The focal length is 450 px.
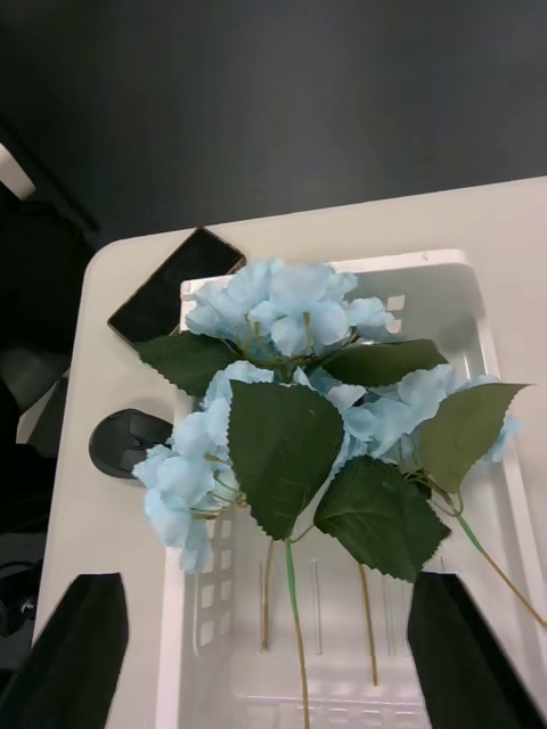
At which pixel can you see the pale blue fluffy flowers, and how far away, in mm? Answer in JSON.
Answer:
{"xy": [286, 332], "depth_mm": 317}

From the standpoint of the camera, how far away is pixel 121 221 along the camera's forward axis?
155.8 centimetres

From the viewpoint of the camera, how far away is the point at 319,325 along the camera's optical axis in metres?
0.318

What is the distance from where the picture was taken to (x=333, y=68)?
5.319 feet

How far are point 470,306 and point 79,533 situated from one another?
1.458 ft

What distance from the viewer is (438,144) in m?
1.434

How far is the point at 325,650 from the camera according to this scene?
1.216ft

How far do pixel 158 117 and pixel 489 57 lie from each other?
1187mm

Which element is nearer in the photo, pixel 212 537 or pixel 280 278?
pixel 280 278

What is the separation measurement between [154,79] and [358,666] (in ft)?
6.643

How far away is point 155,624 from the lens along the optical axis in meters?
0.411

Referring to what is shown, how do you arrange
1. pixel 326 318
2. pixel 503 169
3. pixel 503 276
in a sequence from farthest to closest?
pixel 503 169 → pixel 503 276 → pixel 326 318

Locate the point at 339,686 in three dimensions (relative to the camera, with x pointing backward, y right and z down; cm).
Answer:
(-35.9, 5.5, 26.2)

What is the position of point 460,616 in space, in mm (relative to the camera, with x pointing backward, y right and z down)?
(-99, 42, 56)

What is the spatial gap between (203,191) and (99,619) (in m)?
1.591

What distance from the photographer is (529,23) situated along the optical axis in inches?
60.55

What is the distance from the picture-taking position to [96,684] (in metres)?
0.098

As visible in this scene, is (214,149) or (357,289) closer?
(357,289)
